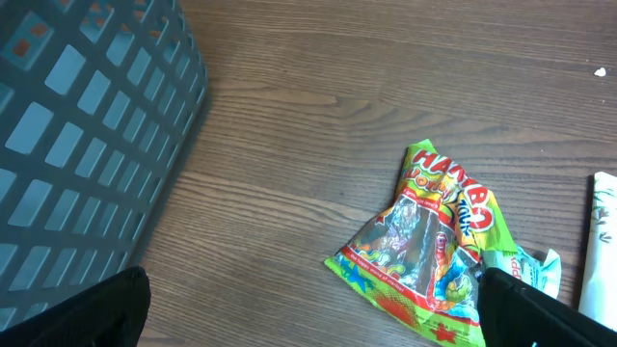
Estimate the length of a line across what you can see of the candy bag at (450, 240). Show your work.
Real span: about 13.4 cm
Edges: (394, 316), (487, 190)
Span in pixels = sqrt((487 - 394)^2 + (316 - 190)^2) = 157 px
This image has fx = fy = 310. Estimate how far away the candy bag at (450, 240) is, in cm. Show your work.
Depth = focal length * real span / span in pixels = 310 * 13.4 / 157 = 26.5 cm
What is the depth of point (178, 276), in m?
0.317
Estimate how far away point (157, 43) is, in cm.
23.7
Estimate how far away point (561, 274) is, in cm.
28.4
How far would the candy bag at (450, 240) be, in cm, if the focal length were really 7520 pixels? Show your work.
Depth = focal length * real span / span in pixels = 7520 * 13.4 / 157 = 641.8 cm
